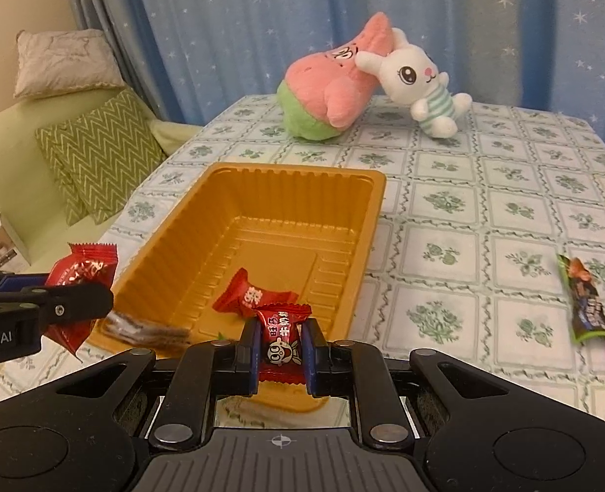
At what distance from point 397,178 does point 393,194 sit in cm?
3.6

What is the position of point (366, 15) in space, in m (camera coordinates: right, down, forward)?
(0.162, -0.552, 0.753)

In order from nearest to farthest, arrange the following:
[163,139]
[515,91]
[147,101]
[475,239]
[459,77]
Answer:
[475,239], [515,91], [459,77], [163,139], [147,101]

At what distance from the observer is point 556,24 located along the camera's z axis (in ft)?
1.753

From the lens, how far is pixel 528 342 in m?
0.280

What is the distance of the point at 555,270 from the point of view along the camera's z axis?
1.090 ft

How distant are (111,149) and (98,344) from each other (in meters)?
1.073

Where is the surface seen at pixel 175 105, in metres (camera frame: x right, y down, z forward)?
(-0.511, -0.574, 1.361)

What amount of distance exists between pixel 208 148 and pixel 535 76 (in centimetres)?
71.7

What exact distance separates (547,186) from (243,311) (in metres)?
0.438

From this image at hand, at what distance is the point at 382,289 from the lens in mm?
355

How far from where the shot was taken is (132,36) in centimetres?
113.4

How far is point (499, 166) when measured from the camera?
479 millimetres

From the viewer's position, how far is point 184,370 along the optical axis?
0.259 feet

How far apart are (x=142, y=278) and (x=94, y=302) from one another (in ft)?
0.581

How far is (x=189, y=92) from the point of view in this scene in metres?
1.283

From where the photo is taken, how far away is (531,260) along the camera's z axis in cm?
34.8

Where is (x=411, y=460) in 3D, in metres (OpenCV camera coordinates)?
(0.019, 0.036, 0.052)

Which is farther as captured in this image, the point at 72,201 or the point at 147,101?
the point at 147,101

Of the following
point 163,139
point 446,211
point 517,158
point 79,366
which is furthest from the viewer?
point 163,139

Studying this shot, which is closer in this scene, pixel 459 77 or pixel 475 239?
pixel 475 239

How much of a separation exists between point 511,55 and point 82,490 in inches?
31.89

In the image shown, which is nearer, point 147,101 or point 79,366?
point 79,366
